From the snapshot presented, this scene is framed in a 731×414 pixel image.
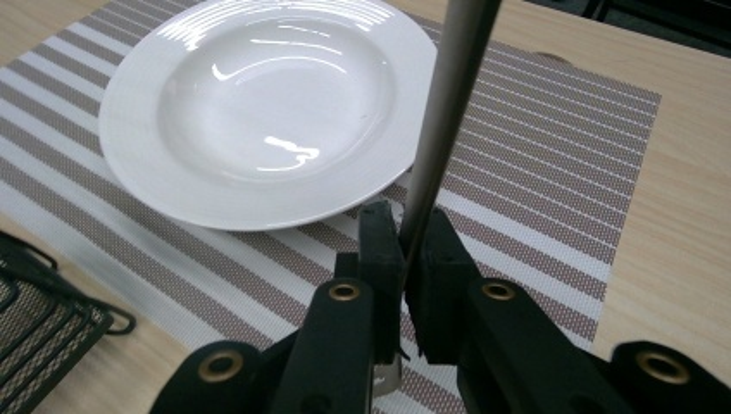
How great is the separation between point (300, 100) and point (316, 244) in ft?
0.35

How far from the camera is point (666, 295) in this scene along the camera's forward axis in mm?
194

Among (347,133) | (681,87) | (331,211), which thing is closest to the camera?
(331,211)

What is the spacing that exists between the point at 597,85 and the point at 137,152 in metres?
0.31

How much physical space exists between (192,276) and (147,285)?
2.4 cm

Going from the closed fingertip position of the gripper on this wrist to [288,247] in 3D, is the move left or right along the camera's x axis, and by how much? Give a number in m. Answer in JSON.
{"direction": "left", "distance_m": 0.052}

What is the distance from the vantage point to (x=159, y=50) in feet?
0.83

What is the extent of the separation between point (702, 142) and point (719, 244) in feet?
0.25

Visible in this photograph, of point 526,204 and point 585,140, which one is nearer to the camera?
point 526,204

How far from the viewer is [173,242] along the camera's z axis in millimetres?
216

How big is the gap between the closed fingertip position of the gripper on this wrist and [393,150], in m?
0.10

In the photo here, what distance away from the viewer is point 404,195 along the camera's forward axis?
227mm

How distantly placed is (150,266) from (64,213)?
73mm

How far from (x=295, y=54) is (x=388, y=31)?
72 millimetres

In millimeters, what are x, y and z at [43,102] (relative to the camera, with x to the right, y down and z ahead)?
(-238, -79, 277)

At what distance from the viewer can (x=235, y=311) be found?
0.20 metres

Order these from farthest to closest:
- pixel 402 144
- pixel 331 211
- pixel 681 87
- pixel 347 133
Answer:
pixel 681 87, pixel 347 133, pixel 402 144, pixel 331 211

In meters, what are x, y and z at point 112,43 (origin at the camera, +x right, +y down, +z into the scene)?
(-0.209, -0.137, 0.309)

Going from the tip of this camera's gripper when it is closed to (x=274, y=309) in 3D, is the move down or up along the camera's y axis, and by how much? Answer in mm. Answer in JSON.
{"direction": "down", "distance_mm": 45}

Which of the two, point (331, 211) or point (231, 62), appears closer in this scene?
point (331, 211)

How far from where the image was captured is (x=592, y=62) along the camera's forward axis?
0.940 feet

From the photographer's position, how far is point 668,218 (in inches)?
8.53

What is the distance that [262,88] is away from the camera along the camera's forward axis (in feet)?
0.87

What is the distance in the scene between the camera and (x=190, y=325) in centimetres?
19.3

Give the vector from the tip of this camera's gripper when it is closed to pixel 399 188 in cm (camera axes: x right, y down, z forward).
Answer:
(1.3, -2.0, 11.7)

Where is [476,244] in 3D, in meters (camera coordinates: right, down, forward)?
(0.063, 0.020, 0.210)

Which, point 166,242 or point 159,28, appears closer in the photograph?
point 166,242
